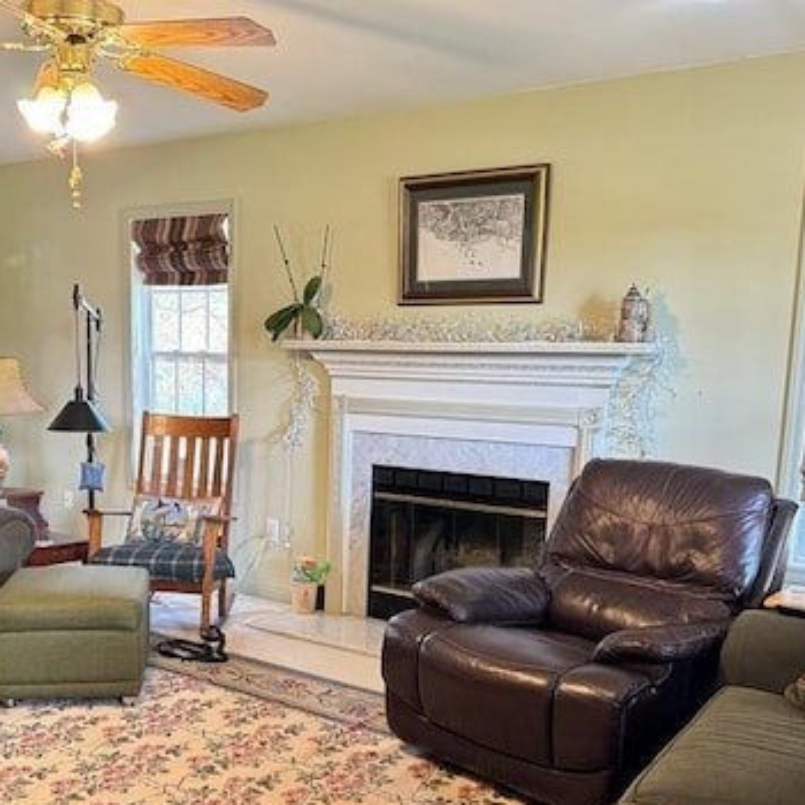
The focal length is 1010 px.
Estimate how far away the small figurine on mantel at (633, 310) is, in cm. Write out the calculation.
Opposite edges: (636, 284), (631, 343)
Actual size: about 23.6 cm
Size in the image = sqrt((636 - 631)^2 + (343 - 284)^2) = 59 px
Distance from the camera = focal length * actual size / size in the image = 1010 * 23.6 / 59 = 404.0 cm
